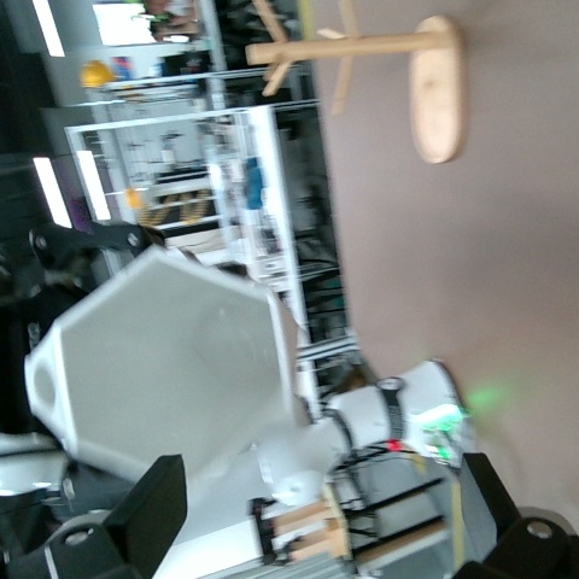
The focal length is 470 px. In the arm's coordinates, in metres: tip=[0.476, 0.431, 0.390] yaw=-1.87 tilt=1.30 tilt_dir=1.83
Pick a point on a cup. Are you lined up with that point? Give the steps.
Cup: pixel (171, 355)
Where the gripper would land, going straight down: right of the image
Error right in the image ≈ -0.119 m
Error up in the image ≈ -0.042 m
Image right, in the arm's axes = (cos(yaw), sin(yaw)) = (cos(-1.87), sin(-1.87)) = (-0.295, -0.956)
Image up, in the arm's axes = (-sin(yaw), cos(yaw)) = (0.956, -0.295)
Move = error right × image right + error up × image up = -0.119 × (-0.295, -0.956) + (-0.042) × (0.956, -0.295) = (-0.005, 0.126) m
Goal = tip + move = (0.476, 0.431) + (-0.005, 0.126) = (0.471, 0.557) m
Length of the move = √((-0.005)² + 0.126²) = 0.126 m
Lined up (within 0.02 m)? 0.126 ≥ 0.02, so no
